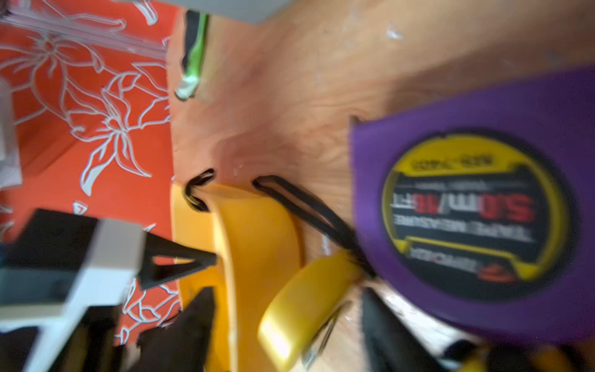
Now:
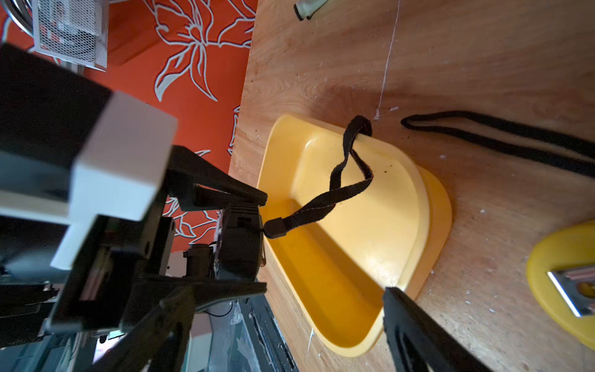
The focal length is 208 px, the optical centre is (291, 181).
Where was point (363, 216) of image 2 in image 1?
hidden
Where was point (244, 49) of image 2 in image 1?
[166, 123]
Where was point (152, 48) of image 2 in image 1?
[70, 150]
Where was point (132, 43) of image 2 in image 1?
[47, 151]
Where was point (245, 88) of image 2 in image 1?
[174, 158]
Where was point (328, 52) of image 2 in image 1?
[208, 122]
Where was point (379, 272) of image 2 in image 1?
hidden
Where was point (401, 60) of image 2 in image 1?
[239, 125]
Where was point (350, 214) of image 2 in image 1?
hidden
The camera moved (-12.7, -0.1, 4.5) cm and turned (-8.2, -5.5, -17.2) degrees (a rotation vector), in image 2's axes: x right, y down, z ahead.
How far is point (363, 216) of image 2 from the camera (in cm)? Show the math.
Match in image 1: hidden, so can't triangulate
Estimated depth ≈ 23.2 cm
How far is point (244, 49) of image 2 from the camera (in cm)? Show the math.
Match in image 1: (166, 123)
Lens distortion: small, but non-square pixels can throw off triangulation
Estimated depth ≈ 70.1 cm
